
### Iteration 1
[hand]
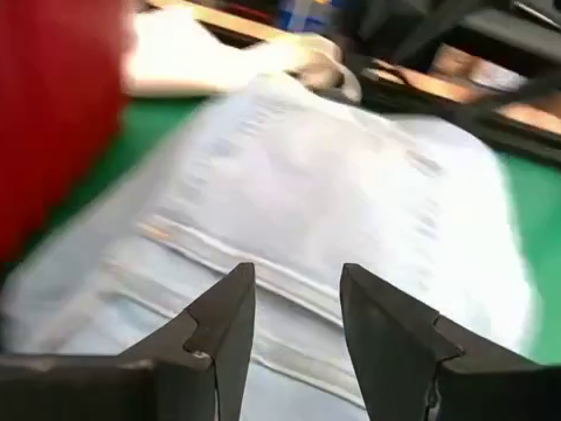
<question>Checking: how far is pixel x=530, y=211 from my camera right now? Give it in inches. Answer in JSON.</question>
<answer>{"value_in": 17.4}</answer>

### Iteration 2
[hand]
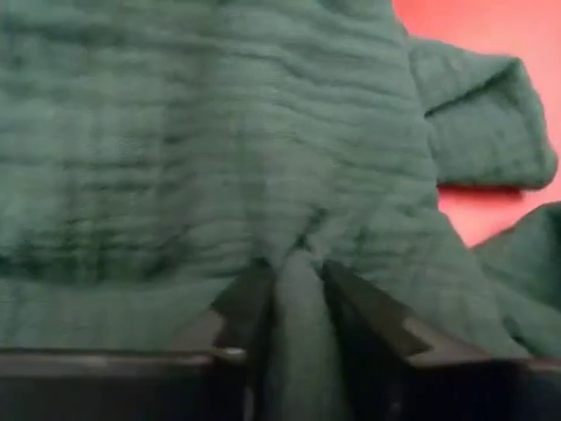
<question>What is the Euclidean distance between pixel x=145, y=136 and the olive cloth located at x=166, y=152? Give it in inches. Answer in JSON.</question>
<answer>{"value_in": 0.3}</answer>
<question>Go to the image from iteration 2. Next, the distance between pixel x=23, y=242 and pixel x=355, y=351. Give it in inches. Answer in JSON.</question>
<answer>{"value_in": 3.5}</answer>
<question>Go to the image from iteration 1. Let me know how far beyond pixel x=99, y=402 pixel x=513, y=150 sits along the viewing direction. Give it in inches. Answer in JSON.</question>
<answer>{"value_in": 19.1}</answer>
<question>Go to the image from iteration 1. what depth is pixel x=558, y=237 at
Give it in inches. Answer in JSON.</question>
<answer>{"value_in": 16.6}</answer>
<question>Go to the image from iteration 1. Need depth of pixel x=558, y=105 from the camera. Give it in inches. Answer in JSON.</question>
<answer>{"value_in": 26.1}</answer>
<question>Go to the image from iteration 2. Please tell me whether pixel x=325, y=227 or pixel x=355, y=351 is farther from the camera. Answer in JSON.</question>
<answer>{"value": "pixel x=325, y=227"}</answer>
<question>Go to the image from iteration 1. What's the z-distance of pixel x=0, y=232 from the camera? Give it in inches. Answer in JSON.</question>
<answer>{"value_in": 8.3}</answer>
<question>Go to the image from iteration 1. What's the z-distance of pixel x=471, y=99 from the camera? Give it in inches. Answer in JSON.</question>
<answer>{"value_in": 19.8}</answer>
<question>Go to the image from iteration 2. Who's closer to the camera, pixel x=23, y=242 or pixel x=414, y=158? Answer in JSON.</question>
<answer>{"value": "pixel x=23, y=242"}</answer>
